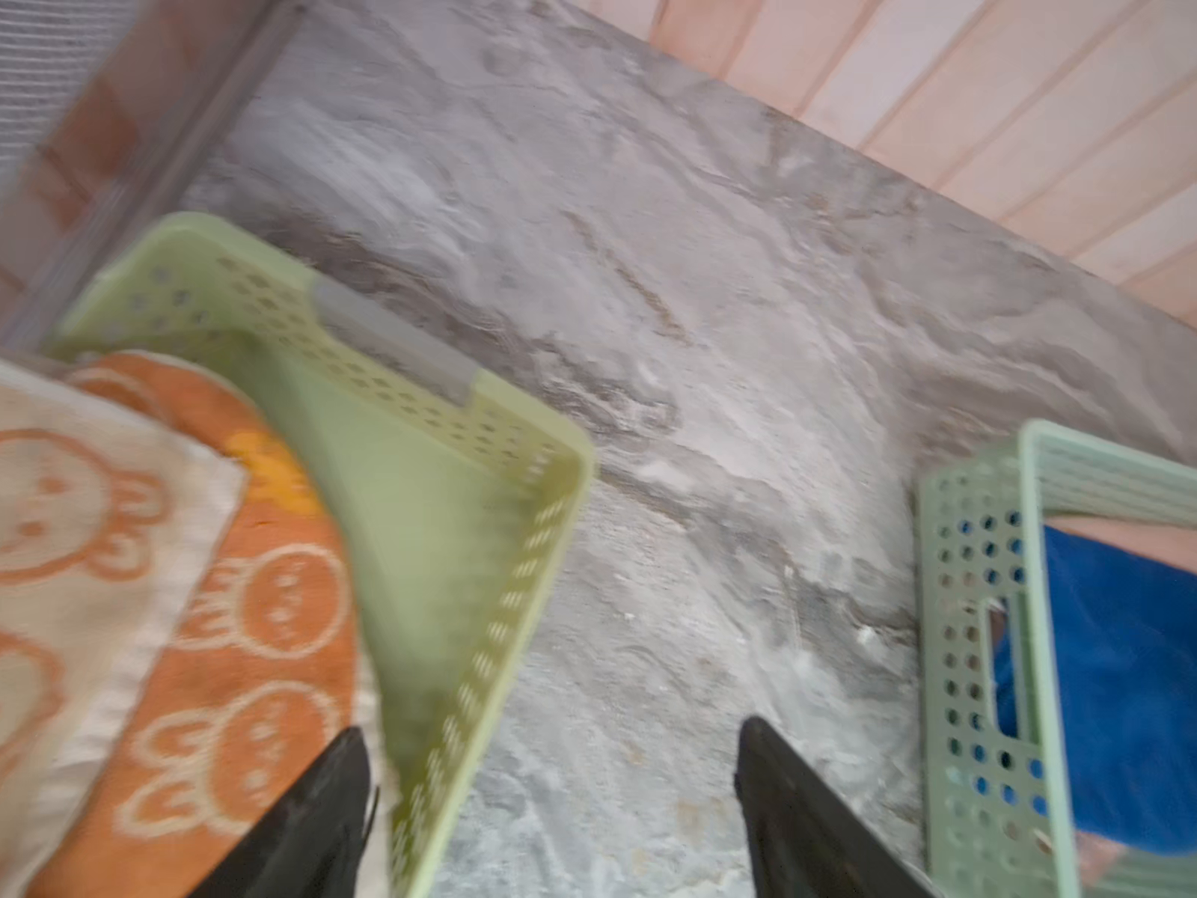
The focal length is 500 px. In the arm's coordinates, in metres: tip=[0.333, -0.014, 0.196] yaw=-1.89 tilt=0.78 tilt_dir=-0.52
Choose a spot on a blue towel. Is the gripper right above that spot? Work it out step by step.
Blue towel: pixel (1137, 737)
Going straight down, the gripper lands at: (494, 691)
Offset right in the image ≈ 0.401 m
Offset up in the image ≈ -0.039 m
Image right, in the arm's axes = (cos(yaw), sin(yaw)) = (cos(-1.89), sin(-1.89)) = (-0.314, -0.949)
Image up, in the arm's axes = (-sin(yaw), cos(yaw)) = (0.949, -0.314)
Move = offset right * image right + offset up * image up = 0.401 * (-0.314, -0.949) + (-0.039) * (0.949, -0.314) = (-0.163, -0.368) m
Target = tip + move = (0.333, -0.014) + (-0.163, -0.368) = (0.170, -0.382) m
Distance to move = sqrt((-0.163)^2 + (-0.368)^2) = 0.402 m
Lined up (within 0.02 m)? 0.402 >= 0.02, so no
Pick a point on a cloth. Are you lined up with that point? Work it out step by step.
Cloth: pixel (40, 515)
Going straight down, the gripper lands at: (494, 691)
Offset right in the image ≈ -0.155 m
Offset up in the image ≈ 0.056 m
Image right, in the arm's axes = (cos(yaw), sin(yaw)) = (cos(-1.89), sin(-1.89)) = (-0.314, -0.949)
Image up, in the arm's axes = (-sin(yaw), cos(yaw)) = (0.949, -0.314)
Move = offset right * image right + offset up * image up = -0.155 * (-0.314, -0.949) + 0.056 * (0.949, -0.314) = (0.102, 0.130) m
Target = tip + move = (0.333, -0.014) + (0.102, 0.130) = (0.435, 0.116) m
Distance to move = sqrt(0.102^2 + 0.130^2) = 0.165 m
Lined up (within 0.02 m)? 0.165 >= 0.02, so no
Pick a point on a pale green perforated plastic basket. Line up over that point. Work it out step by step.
Pale green perforated plastic basket: pixel (454, 472)
Going straight down, the gripper lands at: (494, 691)
Offset right in the image ≈ -0.019 m
Offset up in the image ≈ 0.101 m
Image right, in the arm's axes = (cos(yaw), sin(yaw)) = (cos(-1.89), sin(-1.89)) = (-0.314, -0.949)
Image up, in the arm's axes = (-sin(yaw), cos(yaw)) = (0.949, -0.314)
Move = offset right * image right + offset up * image up = -0.019 * (-0.314, -0.949) + 0.101 * (0.949, -0.314) = (0.102, -0.014) m
Target = tip + move = (0.333, -0.014) + (0.102, -0.014) = (0.435, -0.028) m
Distance to move = sqrt(0.102^2 + (-0.014)^2) = 0.103 m
Lined up to begin with (within 0.02 m)? 0.103 >= 0.02, so no
